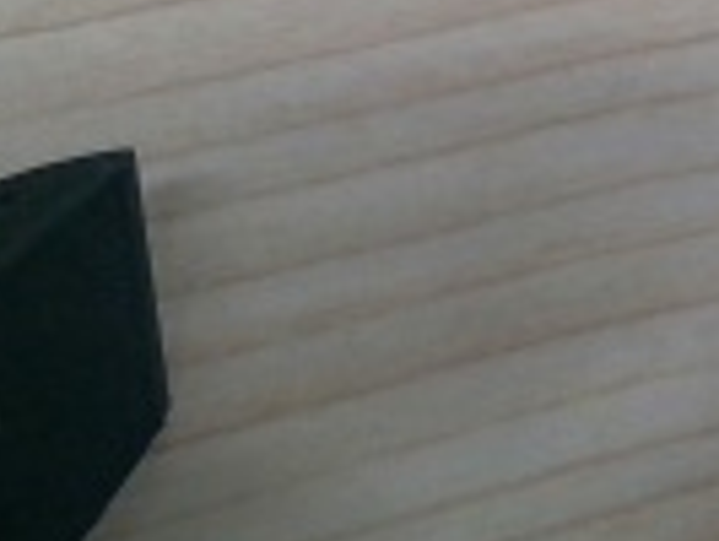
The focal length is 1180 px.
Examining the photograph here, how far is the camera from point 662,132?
0.157 m

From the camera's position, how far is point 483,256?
148mm

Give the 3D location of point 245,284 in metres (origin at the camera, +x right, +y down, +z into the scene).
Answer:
(-0.013, 0.001, 0.145)

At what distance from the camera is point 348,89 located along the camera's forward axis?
156 mm

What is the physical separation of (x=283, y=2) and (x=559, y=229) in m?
0.049

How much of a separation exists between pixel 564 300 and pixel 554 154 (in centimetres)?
2.1

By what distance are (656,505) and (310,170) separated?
0.193 ft

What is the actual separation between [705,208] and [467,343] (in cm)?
3.8

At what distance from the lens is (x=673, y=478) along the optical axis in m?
0.138

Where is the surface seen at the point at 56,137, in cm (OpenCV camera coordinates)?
(-3.6, -1.7, 15.1)

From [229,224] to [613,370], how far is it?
0.050m

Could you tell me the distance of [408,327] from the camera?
144 millimetres

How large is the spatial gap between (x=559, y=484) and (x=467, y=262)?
29 mm

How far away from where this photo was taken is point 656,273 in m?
0.149

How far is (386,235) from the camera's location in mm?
148

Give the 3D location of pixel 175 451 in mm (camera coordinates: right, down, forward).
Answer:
(-19, 19, 137)

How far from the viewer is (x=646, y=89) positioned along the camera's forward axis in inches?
6.28

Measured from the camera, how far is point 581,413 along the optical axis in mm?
141
